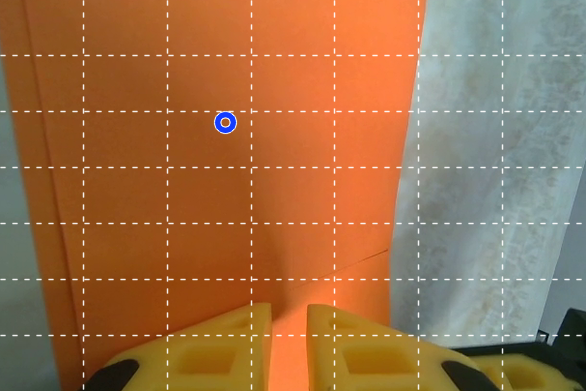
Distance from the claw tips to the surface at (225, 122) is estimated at 5 centimeters.
